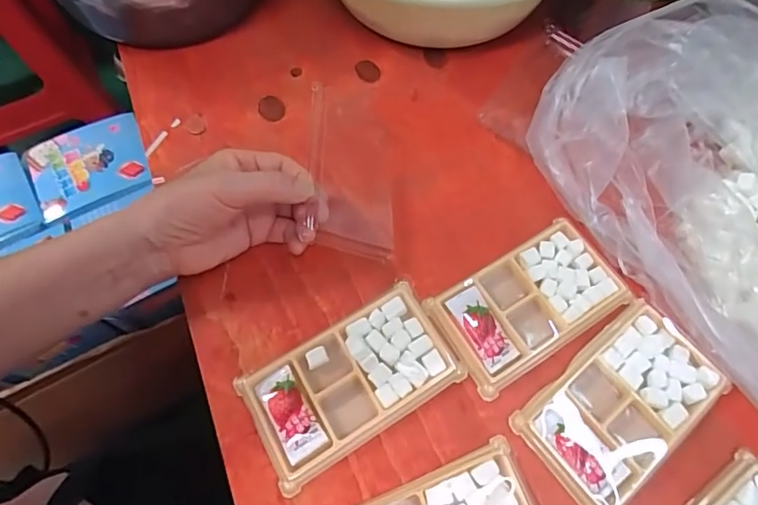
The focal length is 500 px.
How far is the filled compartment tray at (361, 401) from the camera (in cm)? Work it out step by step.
Edges: (261, 443), (435, 328)
Real size ≈ 14.2 cm
Size in the image = √((435 − 261)² + (443 − 328)²) = 209 px
Depth = focal length × real size / size in the image = 500 × 14.2 / 209 = 34.0 cm
